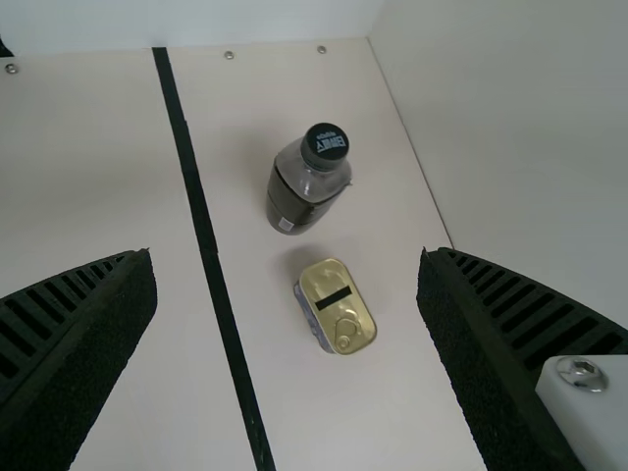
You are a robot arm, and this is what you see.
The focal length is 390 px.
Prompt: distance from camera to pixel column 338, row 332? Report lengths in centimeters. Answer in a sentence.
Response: The camera sees pixel column 338, row 332 at a depth of 40 cm.

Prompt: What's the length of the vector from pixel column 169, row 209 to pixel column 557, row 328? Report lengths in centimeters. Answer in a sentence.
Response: Measured point to point, pixel column 169, row 209 and pixel column 557, row 328 are 43 cm apart.

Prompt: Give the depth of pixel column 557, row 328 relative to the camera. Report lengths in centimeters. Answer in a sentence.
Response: Looking through the camera, pixel column 557, row 328 is about 7 cm away.

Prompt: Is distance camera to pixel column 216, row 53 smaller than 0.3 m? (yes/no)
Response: no

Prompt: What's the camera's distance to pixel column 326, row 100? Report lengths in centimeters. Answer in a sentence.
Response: From the viewpoint of this photo, pixel column 326, row 100 is 55 cm away.

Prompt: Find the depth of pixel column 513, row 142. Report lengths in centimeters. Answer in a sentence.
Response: The range from the camera to pixel column 513, row 142 is 41 cm.

